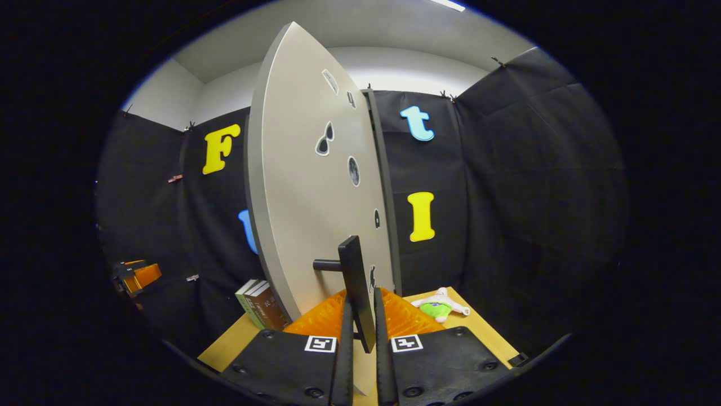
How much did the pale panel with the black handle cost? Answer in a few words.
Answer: Can't tell from the photo.
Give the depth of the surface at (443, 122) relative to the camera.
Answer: Approximately 94.7 cm
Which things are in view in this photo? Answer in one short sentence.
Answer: There is a pale door-like panel with a black handle and stickers, yellow and blue letters on black cloth, some books, a white and green soft toy, and a black and orange gripper.
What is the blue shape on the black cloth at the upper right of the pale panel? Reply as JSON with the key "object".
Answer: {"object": "letter t"}
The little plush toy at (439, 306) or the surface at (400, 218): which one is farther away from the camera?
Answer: The surface at (400, 218)
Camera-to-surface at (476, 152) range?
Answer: Approximately 87.0 cm
